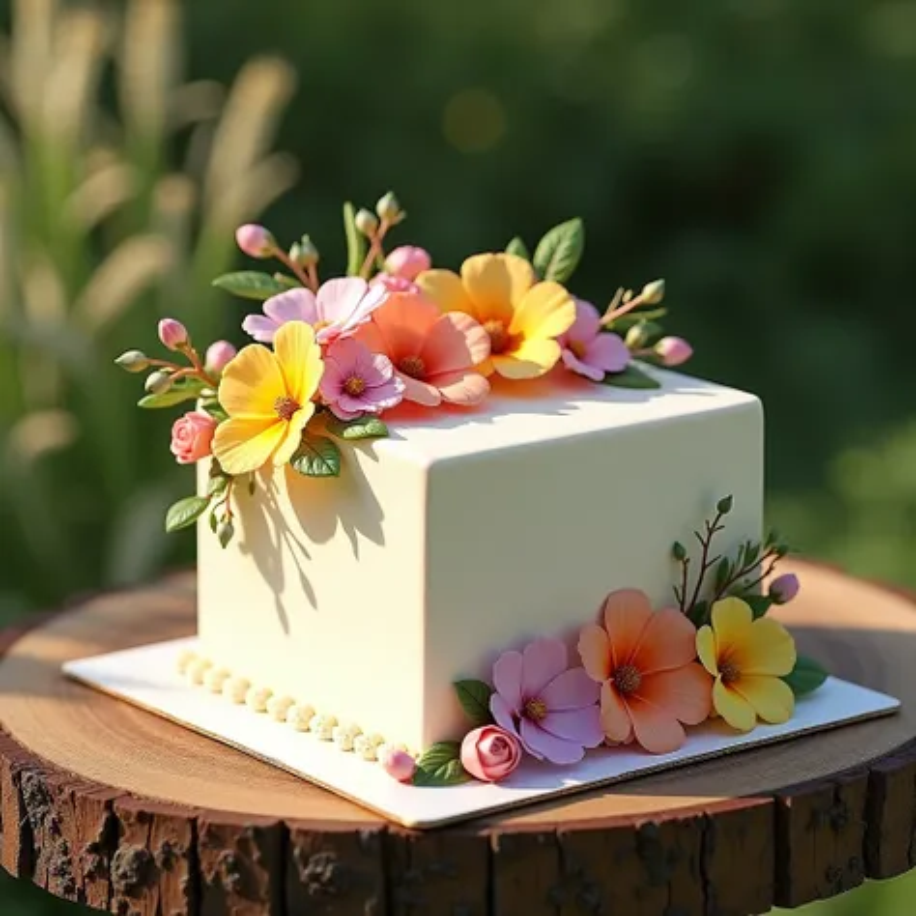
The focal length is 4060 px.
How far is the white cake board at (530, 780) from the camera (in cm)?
160.5
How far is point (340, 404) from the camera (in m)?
1.61
